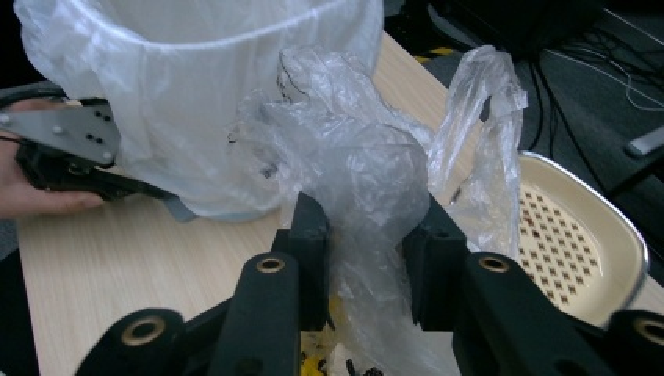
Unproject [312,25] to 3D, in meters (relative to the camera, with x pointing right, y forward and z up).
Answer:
(-0.012, 0.209, 0.100)

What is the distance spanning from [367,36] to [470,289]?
8.73 inches

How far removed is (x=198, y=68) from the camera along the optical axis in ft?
0.660

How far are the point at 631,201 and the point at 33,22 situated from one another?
165.1 cm

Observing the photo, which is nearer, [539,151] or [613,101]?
[539,151]

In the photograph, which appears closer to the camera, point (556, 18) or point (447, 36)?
point (556, 18)

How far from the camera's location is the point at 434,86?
0.551 m

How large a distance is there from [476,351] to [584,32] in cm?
238.7

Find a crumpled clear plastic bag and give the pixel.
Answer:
(360, 165)

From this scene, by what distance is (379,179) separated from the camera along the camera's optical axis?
0.278 feet

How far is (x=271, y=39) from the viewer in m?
0.202

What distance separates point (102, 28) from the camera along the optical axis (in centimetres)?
19.1

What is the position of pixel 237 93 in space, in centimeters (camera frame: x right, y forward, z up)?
(-6.1, 22.2, 6.2)

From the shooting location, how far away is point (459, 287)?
0.077 m

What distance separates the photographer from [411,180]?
0.085 m

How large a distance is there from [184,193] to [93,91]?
0.112 m

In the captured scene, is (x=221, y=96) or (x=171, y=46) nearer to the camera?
(x=171, y=46)

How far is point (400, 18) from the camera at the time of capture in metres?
1.683
